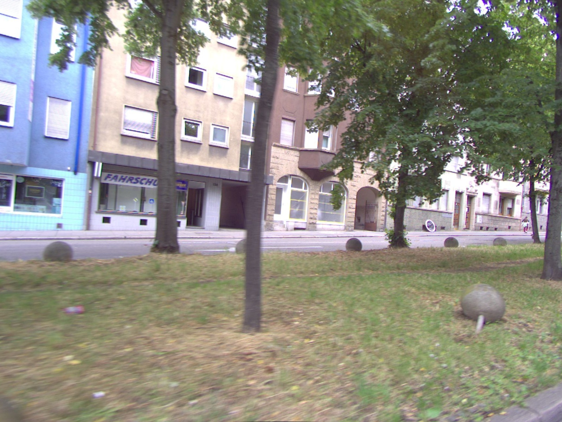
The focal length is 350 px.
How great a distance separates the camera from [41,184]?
1491cm

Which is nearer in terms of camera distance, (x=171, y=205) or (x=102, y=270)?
(x=102, y=270)

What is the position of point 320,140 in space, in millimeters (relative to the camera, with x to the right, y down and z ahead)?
(2444, -4160, 21210)

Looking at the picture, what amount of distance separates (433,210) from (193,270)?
26.2 metres

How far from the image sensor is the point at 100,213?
15801 millimetres

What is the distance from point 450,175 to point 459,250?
69.5 feet

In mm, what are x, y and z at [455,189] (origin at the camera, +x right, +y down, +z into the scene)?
(14907, -1778, 29606)

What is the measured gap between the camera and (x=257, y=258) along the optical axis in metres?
3.43

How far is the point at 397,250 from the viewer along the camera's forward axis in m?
9.94

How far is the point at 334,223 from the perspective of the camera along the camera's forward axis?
23.0 meters

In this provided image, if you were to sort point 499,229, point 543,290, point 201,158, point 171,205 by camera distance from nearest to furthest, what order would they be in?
point 543,290
point 171,205
point 201,158
point 499,229

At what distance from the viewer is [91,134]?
50.9ft

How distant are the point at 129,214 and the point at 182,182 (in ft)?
9.65

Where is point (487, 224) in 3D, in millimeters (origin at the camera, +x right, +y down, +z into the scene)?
(19160, 1203, 32117)

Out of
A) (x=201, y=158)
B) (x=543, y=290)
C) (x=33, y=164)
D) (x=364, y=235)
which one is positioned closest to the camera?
(x=543, y=290)

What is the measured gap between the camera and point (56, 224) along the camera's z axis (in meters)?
15.0

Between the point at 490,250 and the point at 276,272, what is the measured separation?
7730 mm

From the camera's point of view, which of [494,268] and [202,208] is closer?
[494,268]

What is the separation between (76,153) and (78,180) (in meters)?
1.15

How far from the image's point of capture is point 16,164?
1421 cm

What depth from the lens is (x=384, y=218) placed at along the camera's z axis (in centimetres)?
2513

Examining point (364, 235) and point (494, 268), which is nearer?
point (494, 268)

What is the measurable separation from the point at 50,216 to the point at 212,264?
476 inches
